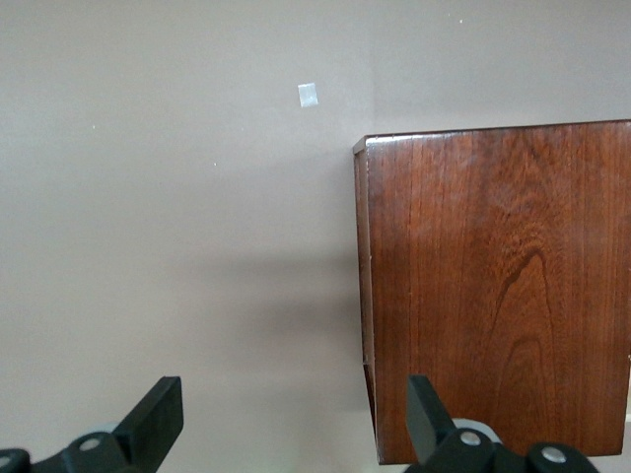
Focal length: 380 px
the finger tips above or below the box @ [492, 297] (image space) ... Below
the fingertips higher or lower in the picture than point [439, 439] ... Higher
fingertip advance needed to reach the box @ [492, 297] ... 203 mm
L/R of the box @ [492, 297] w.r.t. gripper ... Right
